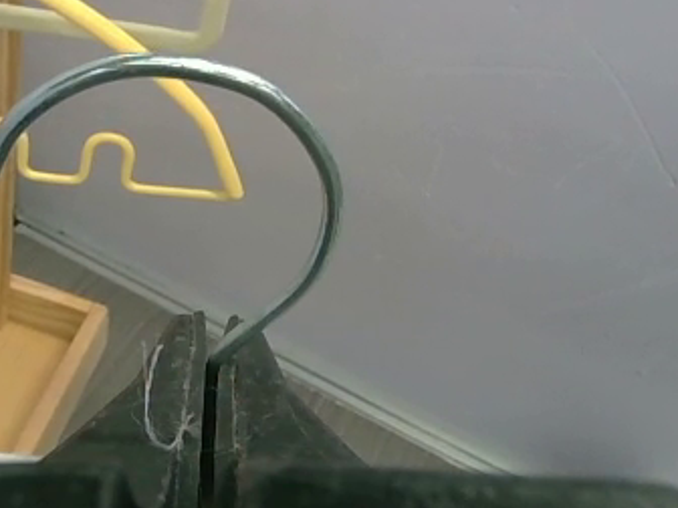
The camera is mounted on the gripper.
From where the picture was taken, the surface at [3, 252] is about 64 cm away.
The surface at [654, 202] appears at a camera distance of 61 cm.
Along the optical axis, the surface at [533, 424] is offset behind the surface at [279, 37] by 14 cm.
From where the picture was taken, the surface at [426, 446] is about 76 cm away.
